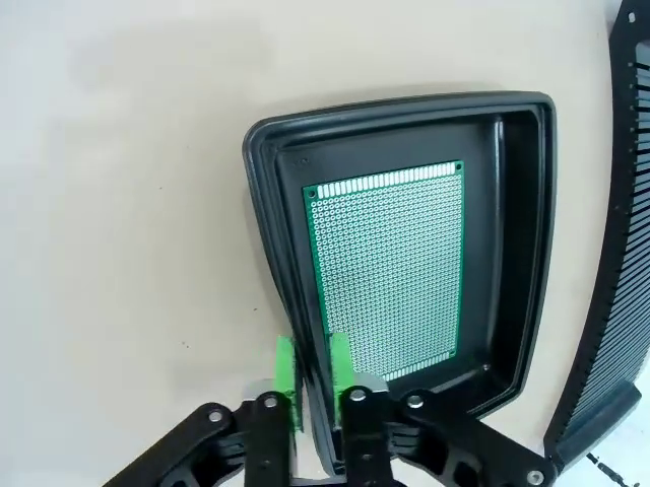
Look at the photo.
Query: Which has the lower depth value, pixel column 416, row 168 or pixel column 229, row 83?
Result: Pixel column 229, row 83
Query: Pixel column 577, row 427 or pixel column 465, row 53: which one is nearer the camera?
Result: Pixel column 465, row 53
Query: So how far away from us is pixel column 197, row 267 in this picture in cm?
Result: Roughly 14.2 centimeters
